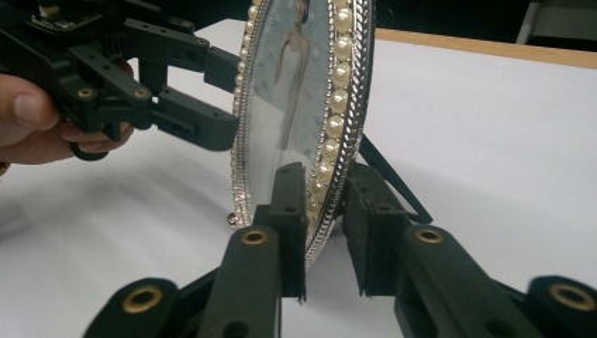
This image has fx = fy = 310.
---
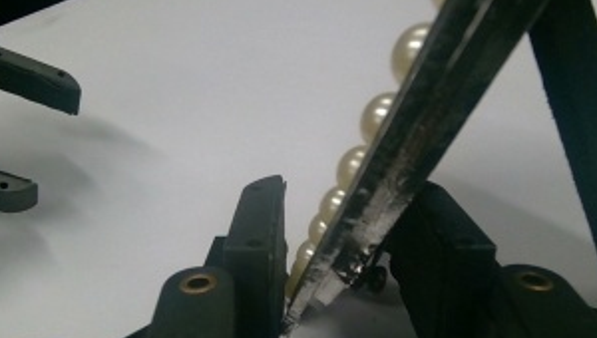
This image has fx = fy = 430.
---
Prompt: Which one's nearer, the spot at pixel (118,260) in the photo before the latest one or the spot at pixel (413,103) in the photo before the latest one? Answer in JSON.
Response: {"estimate": "spot at pixel (118,260) in the photo before the latest one"}

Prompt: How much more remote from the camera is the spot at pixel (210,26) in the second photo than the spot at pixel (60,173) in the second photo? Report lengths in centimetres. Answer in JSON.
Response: {"estimate_cm": 12.2}

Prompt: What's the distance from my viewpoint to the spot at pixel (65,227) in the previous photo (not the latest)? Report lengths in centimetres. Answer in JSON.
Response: {"estimate_cm": 23.7}

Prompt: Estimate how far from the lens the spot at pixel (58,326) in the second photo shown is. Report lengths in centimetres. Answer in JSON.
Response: {"estimate_cm": 16.7}

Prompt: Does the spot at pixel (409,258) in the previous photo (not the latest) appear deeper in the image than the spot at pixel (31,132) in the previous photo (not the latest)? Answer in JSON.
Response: {"estimate": false}

